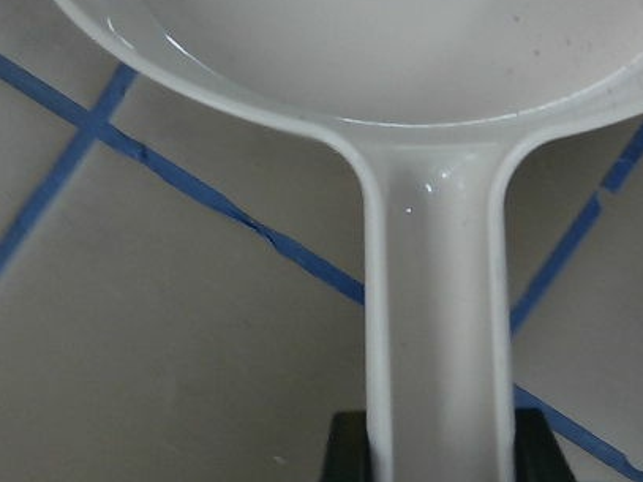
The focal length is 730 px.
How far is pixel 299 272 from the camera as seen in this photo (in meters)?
0.368

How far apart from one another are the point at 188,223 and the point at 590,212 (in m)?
0.197

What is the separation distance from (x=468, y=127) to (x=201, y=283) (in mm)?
200

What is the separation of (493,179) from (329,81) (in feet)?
0.263

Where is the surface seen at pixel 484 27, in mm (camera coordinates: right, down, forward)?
(50, -66, 220)

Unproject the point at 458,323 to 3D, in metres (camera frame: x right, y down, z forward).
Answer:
(0.029, 0.018, 0.157)

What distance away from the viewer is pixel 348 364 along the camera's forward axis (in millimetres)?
373

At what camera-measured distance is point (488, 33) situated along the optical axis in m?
0.219

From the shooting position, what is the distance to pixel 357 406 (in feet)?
1.234

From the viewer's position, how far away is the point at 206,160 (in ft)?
1.190

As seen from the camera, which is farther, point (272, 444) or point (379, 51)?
point (272, 444)

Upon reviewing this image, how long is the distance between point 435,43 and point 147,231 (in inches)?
7.89

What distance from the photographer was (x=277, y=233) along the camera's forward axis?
36.4 cm

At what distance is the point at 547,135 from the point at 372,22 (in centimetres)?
7.6

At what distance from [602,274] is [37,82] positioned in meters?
0.291

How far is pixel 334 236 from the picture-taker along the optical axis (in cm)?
36.2

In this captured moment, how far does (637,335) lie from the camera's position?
35.9 cm

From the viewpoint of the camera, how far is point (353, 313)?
1.210 feet

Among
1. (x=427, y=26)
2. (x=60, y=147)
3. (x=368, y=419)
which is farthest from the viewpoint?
(x=60, y=147)

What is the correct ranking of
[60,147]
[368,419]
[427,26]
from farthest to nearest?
[60,147], [427,26], [368,419]

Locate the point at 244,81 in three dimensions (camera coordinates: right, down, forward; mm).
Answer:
(-24, -49, 224)

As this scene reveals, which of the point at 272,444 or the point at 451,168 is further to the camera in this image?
the point at 272,444

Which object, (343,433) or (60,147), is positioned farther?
(60,147)
